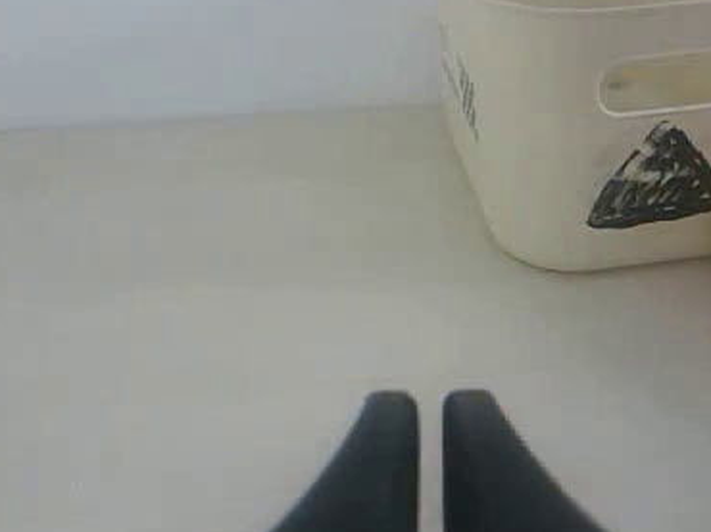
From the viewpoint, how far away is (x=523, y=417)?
0.401 metres

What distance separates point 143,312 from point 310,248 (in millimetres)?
96

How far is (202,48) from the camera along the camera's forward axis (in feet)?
2.196

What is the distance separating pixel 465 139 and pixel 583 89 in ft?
0.451

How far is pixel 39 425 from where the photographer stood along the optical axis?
1.400ft

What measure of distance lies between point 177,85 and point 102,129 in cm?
6.2

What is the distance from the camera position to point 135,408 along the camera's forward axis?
1.409 feet

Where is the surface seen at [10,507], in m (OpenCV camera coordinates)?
(-0.133, 0.094, 0.387)

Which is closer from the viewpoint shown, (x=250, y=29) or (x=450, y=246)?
(x=450, y=246)

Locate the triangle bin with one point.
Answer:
(631,73)

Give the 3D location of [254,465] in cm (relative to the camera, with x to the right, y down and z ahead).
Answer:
(-4.0, 8.1, 39.2)

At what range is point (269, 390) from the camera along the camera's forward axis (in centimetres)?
43.1

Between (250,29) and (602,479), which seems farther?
(250,29)

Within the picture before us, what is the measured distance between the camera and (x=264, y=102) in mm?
693

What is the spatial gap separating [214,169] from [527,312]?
25.1 centimetres

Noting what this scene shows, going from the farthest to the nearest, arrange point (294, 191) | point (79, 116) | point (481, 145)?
point (79, 116) → point (294, 191) → point (481, 145)

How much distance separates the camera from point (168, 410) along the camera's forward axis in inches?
16.77

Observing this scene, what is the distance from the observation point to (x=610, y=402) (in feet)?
1.323
